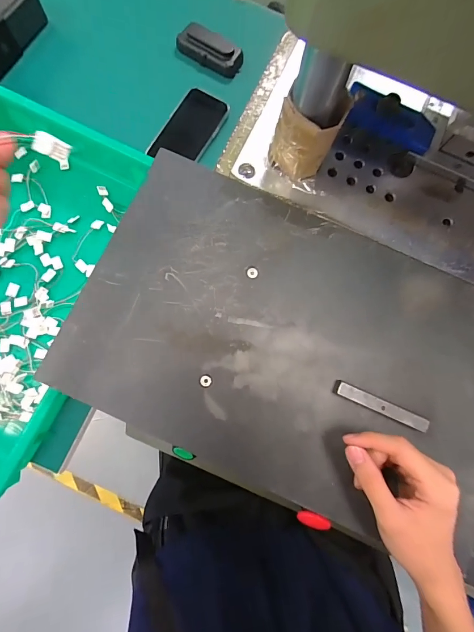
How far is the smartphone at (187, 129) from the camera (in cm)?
49.9
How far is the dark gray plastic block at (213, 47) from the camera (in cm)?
52.2
